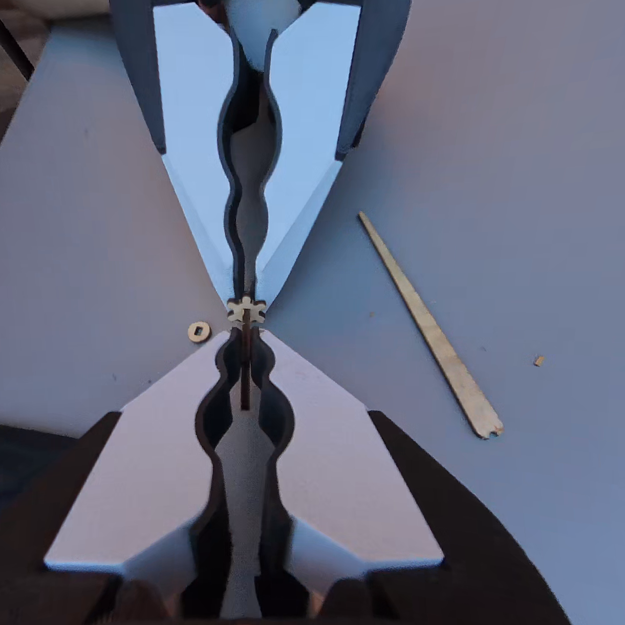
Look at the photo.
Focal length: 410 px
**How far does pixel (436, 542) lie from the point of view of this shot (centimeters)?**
6.6 cm

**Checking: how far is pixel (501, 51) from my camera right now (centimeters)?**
22.8 cm

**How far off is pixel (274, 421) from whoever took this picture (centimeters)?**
9.8 cm

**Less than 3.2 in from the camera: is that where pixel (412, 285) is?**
no

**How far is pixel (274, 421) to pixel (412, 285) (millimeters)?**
99 mm

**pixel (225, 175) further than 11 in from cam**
no

